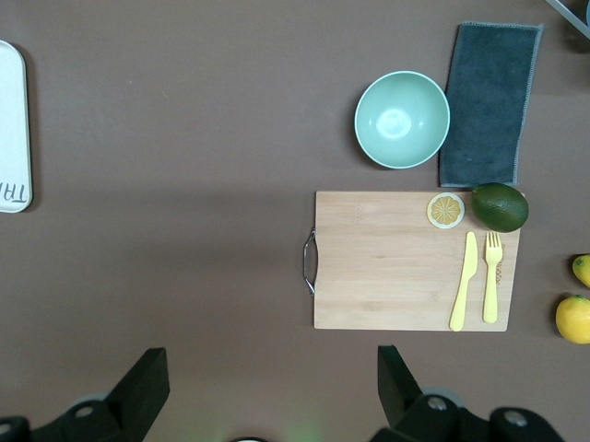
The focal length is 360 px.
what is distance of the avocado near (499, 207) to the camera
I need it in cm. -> Roughly 50.4 cm.
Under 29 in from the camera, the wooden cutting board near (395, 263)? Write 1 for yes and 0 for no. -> 1
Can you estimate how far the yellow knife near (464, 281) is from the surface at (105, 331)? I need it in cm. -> Roughly 62.9 cm.
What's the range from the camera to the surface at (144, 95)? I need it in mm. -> Roughly 553 mm.
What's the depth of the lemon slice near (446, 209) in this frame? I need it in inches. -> Roughly 22.1 in.
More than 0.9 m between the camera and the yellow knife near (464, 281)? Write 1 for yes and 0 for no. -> 0
